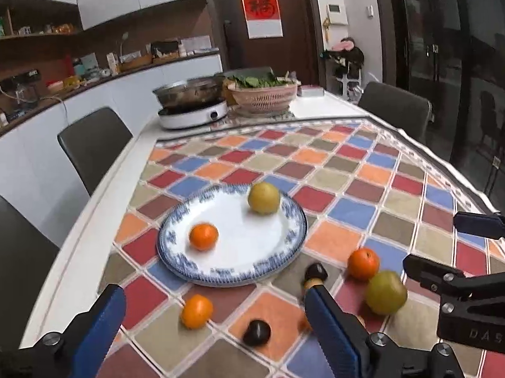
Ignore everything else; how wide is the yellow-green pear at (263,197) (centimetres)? I'd say 5.0 cm.
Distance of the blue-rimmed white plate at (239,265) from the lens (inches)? 12.4 in, roughly.
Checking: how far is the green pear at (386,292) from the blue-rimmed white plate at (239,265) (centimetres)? The distance is about 17.9 cm.
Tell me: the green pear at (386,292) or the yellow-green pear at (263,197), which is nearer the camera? Pretty sure it's the green pear.
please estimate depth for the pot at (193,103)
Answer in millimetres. Close to 776 mm.
